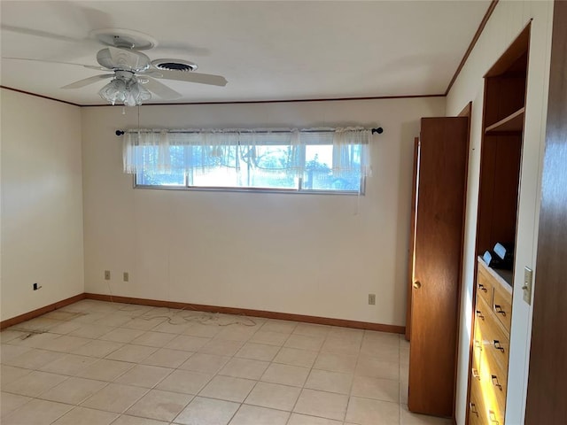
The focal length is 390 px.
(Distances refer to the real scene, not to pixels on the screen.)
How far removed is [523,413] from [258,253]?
319 cm

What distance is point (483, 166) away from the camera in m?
1.91

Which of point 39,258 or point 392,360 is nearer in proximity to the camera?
point 392,360

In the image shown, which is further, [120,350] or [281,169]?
[281,169]

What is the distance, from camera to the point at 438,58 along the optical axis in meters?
2.61

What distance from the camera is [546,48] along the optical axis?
1143mm

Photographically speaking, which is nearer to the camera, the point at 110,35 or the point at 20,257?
the point at 110,35

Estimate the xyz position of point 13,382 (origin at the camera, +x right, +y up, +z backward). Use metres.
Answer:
(-1.98, -1.25, -2.85)

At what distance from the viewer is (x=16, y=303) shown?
394 centimetres

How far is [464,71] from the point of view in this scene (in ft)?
8.55

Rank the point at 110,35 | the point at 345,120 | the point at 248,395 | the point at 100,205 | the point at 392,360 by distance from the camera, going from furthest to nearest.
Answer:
the point at 100,205
the point at 345,120
the point at 392,360
the point at 248,395
the point at 110,35

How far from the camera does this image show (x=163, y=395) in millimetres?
2727

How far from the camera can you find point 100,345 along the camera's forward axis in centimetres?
352

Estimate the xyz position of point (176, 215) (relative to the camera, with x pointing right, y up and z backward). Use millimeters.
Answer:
(-1224, -36, -4453)

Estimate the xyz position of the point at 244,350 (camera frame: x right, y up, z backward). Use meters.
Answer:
(-0.34, -1.23, -3.47)

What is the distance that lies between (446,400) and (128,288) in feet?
12.0

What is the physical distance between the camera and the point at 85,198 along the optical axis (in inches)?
188

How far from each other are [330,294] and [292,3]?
2.94 m

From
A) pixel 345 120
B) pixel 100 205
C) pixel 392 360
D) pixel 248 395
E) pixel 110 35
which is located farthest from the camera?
pixel 100 205

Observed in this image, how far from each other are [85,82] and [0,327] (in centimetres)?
279

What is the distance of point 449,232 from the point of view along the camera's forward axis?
95.3 inches

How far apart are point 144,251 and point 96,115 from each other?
173cm

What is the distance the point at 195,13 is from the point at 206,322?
309 centimetres
